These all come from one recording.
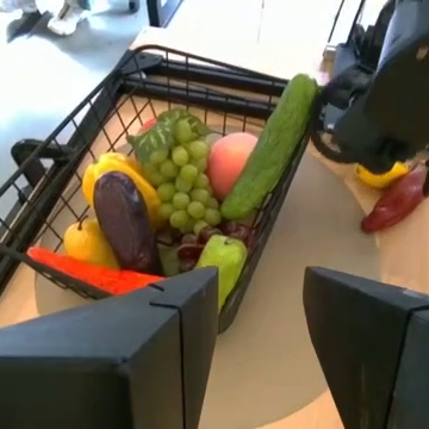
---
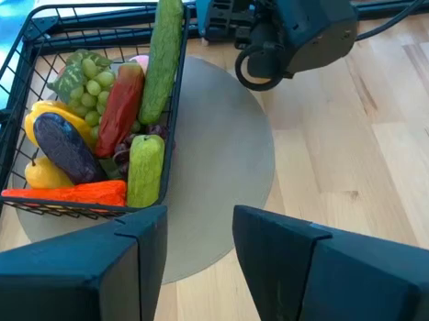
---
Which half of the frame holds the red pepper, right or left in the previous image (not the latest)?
right
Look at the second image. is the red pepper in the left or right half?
left
